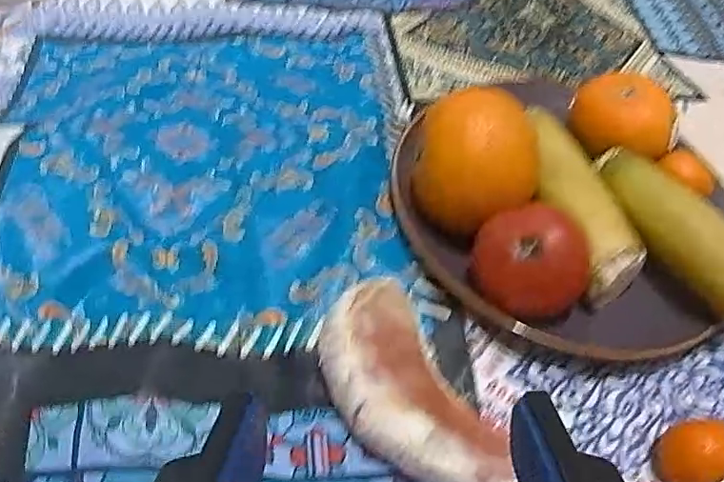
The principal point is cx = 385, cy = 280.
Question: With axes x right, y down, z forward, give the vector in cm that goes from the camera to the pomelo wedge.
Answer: 0.3, 5.1, 21.1

